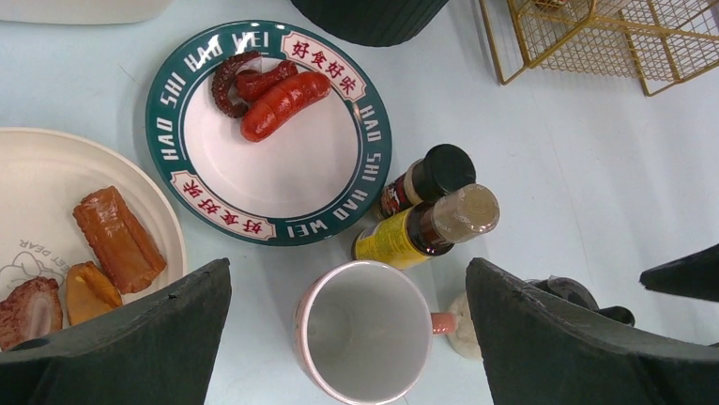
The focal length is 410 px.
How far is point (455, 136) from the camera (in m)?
0.420
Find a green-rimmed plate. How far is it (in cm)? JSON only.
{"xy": [289, 175], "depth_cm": 34.2}
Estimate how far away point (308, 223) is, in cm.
32.9
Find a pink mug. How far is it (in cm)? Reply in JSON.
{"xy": [365, 333], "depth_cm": 30.0}
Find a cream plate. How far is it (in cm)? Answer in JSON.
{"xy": [8, 208], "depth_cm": 26.8}
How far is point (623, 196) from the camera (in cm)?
48.4
